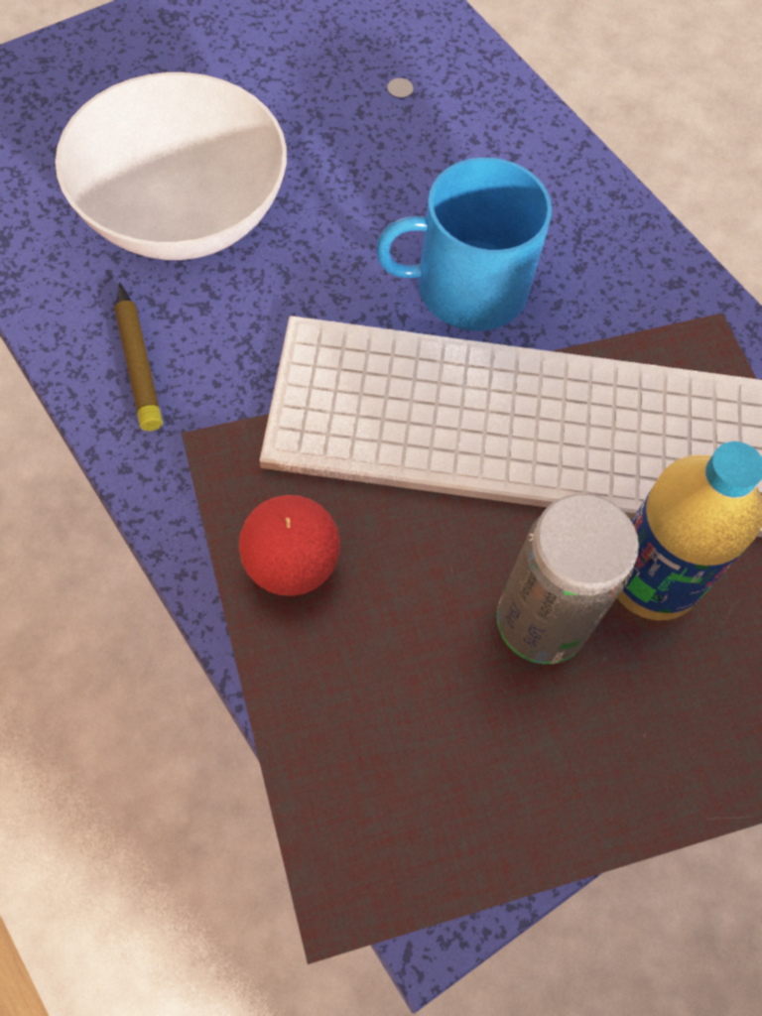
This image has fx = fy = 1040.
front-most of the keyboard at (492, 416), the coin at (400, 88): the keyboard
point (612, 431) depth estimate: 30.7 inches
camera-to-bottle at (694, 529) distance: 24.4 inches
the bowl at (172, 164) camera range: 34.7 inches
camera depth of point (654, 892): 48.7 inches
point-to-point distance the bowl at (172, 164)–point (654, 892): 38.0 inches
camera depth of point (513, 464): 30.0 inches
